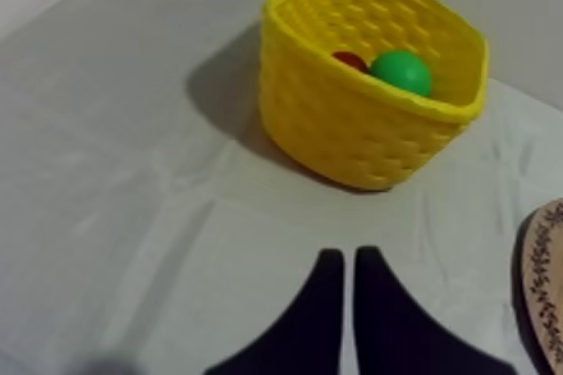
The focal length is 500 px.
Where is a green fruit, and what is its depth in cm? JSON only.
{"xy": [398, 68], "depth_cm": 48.4}
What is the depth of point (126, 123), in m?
0.396
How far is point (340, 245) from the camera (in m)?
0.375
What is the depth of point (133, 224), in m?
0.324
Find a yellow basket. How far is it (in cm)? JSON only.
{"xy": [353, 127], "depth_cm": 37.6}
